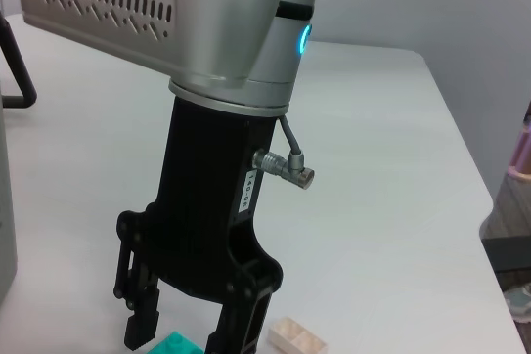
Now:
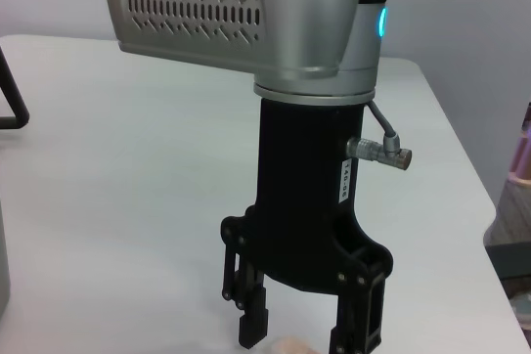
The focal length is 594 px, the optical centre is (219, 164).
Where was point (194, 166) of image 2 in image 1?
hidden
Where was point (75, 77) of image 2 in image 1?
[82, 58]
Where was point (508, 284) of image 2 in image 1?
[503, 277]
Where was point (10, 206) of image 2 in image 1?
[17, 184]
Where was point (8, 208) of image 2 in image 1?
[15, 186]
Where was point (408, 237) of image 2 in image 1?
[405, 226]
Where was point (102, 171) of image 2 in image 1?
[107, 152]
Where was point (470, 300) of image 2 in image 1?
[463, 289]
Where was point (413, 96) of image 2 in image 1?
[416, 88]
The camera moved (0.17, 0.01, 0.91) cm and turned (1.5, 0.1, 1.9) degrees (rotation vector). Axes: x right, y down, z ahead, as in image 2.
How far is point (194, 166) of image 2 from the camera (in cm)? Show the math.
Same point in image 1: hidden, so can't triangulate
Depth ≈ 52.7 cm
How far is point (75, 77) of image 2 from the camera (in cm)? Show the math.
Same point in image 1: (82, 58)
Lens distortion: small
With the camera's turn undone = (82, 58) rotated by (-1.5, -0.1, -1.9) degrees = (78, 79)
Disparity in x = 78 − 75 = 3 px, too small to triangulate
Depth ≈ 70.7 cm
